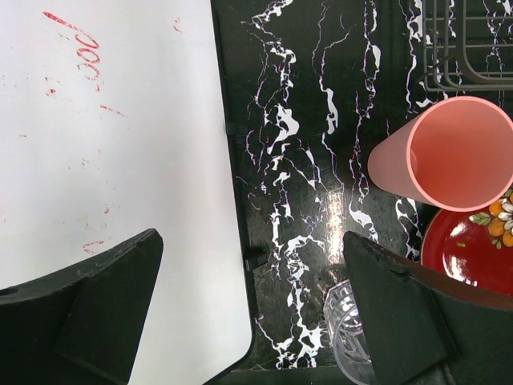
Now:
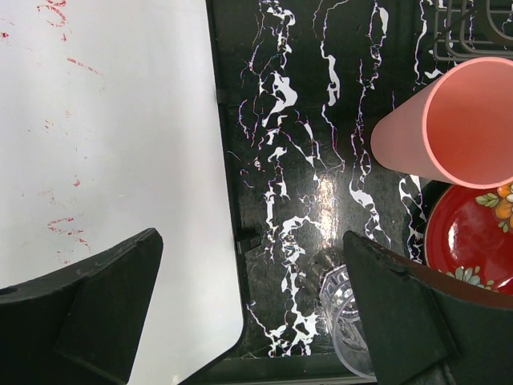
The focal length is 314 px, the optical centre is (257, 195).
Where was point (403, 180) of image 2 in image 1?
[399, 201]
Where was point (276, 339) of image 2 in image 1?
[283, 352]
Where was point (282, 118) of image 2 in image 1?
[285, 146]
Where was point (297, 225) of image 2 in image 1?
[301, 244]
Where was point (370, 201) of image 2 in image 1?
[369, 221]
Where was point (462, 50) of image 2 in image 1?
[447, 84]
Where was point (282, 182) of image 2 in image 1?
[286, 204]
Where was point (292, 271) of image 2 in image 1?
[297, 287]
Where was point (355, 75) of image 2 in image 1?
[351, 106]
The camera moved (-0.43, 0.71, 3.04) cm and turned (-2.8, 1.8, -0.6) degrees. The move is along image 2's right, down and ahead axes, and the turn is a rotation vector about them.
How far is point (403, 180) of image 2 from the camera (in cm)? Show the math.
In image 1: (399, 201)
Lens distortion: small
With the camera's turn undone = (399, 201) rotated by (2.8, -1.8, 0.6) degrees = (387, 187)
Disparity in x = 387 - 403 = -16 px
Pixels from centre = 387 - 257 = 130 px
Depth = (focal length × move right - pixels from centre × move ahead) / disparity = (314 × (-0.43) - 130 × 3.04) / (-16) = (-135.02 - 395.2) / (-16) = -530.22 / (-16) = 33.1 cm
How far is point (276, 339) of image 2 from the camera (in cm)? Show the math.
In image 1: (283, 352)
Lens distortion: small
With the camera's turn undone = (283, 352) rotated by (2.8, -1.8, 0.6) degrees = (271, 333)
Disparity in y = 333 - 339 = -6 px, too small to triangulate
Depth ≈ 34.8 cm
